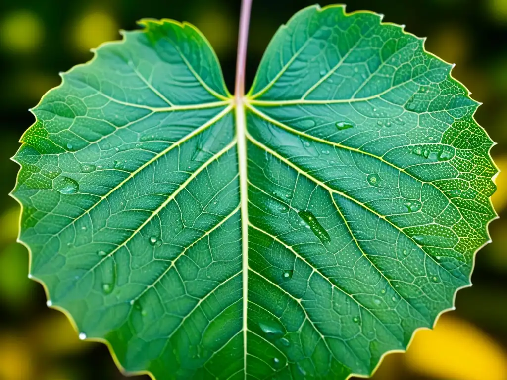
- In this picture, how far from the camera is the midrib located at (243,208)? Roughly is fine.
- Approx. 13 centimeters.
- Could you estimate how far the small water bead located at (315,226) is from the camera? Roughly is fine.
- Approx. 13 centimeters.
